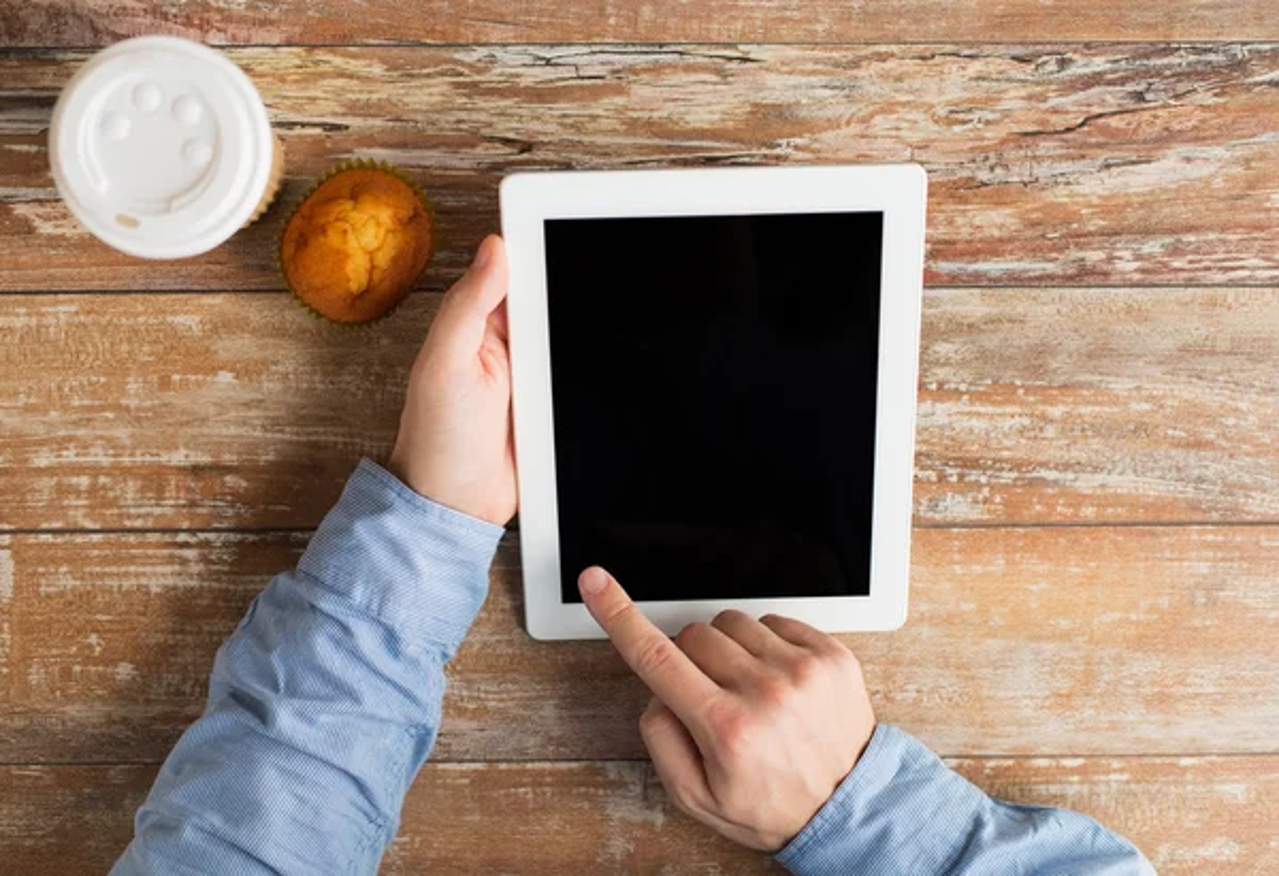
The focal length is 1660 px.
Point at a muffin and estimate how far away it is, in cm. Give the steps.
Pixel: (357, 244)
Edge pixels: (305, 303), (410, 184)
Span in the image = sqrt((410 - 305)^2 + (303 - 184)^2) = 159 px
Physical span ≈ 7.0 cm
Distance = focal length * physical span / span in the image = 1660 * 7.0 / 159 = 73.1 cm
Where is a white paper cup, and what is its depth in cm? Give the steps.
Pixel: (163, 148)
Edge pixels: (58, 99), (271, 197)
Span in the image = sqrt((271 - 58)^2 + (197 - 99)^2) = 234 px
Physical span ≈ 9.8 cm
Distance = focal length * physical span / span in the image = 1660 * 9.8 / 234 = 69.5 cm
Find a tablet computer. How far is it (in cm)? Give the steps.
Pixel: (715, 391)
Edge pixels: (710, 173), (723, 608)
Span in the image = sqrt((723 - 710)^2 + (608 - 173)^2) = 435 px
Physical span ≈ 19.4 cm
Distance = focal length * physical span / span in the image = 1660 * 19.4 / 435 = 74.0 cm
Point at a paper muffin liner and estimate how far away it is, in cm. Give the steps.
Pixel: (312, 190)
Edge pixels: (301, 305), (399, 169)
Span in the image = sqrt((399 - 301)^2 + (305 - 169)^2) = 168 px
Physical span ≈ 7.6 cm
Distance = focal length * physical span / span in the image = 1660 * 7.6 / 168 = 75.1 cm
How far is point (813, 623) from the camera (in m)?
0.771
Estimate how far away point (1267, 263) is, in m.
0.768
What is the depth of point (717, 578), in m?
0.761
